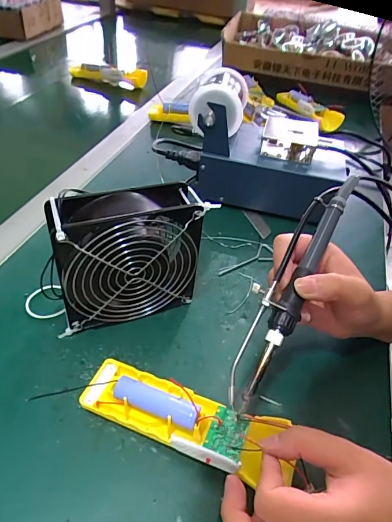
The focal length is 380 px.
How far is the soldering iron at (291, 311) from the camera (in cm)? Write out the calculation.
Edge pixels: (350, 176), (240, 417)
Physical size across the line of sight ≈ 20.2 cm
Size in pixels = √((350 - 240)² + (417 - 176)²) = 265 px
Depth = focal length · physical size / size in pixels = 380 · 20.2 / 265 = 29.0 cm
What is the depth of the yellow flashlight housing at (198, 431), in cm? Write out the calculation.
Edge pixels: (94, 374), (261, 453)
Physical size across the line of sight ≈ 13.8 cm
Size in pixels = √((261 - 94)² + (453 - 374)²) = 185 px
Depth = focal length · physical size / size in pixels = 380 · 13.8 / 185 = 28.3 cm
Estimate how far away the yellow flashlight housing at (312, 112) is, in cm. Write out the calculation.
Edge pixels: (276, 94), (340, 126)
Physical size across the line of sight ≈ 13.4 cm
Size in pixels = √((340 - 276)² + (126 - 94)²) = 72 px
Depth = focal length · physical size / size in pixels = 380 · 13.4 / 72 = 70.7 cm
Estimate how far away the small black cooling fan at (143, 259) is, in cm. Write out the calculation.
Edge pixels: (44, 205), (221, 205)
Physical size across the line of sight ≈ 15.7 cm
Size in pixels = 221 - 44 = 177 px
Depth = focal length · physical size / size in pixels = 380 · 15.7 / 177 = 33.7 cm
